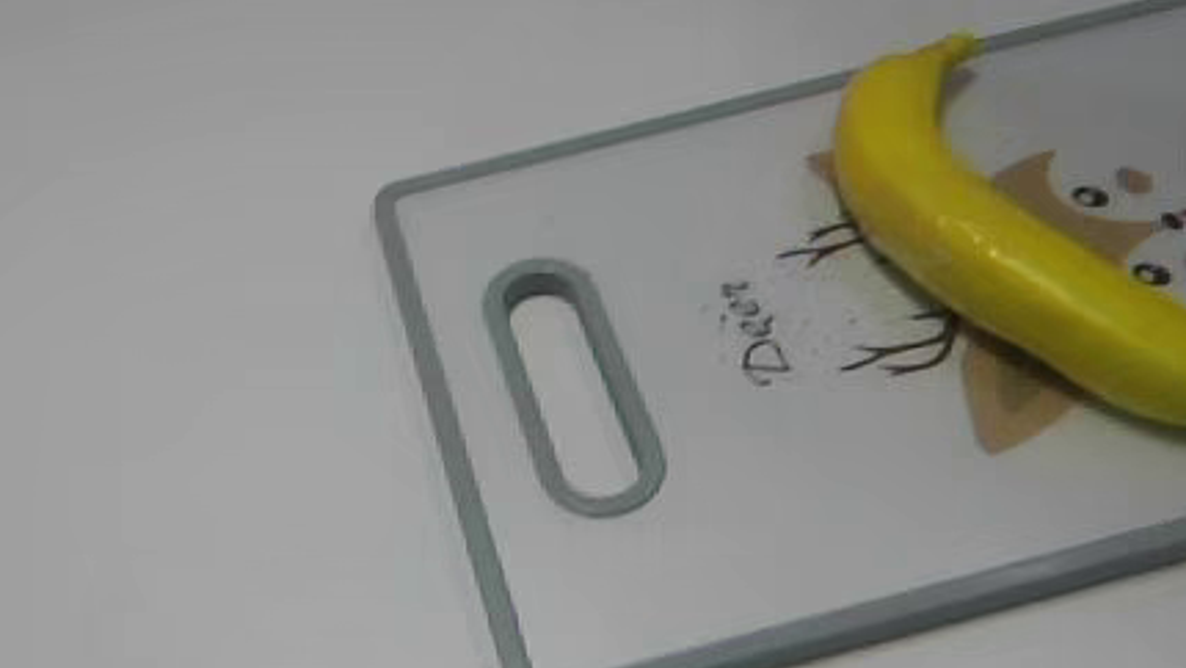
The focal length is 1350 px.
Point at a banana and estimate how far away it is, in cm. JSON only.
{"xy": [1002, 266], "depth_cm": 41.6}
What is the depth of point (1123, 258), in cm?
45.2
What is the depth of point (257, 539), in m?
0.431
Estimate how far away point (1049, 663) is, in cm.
37.8
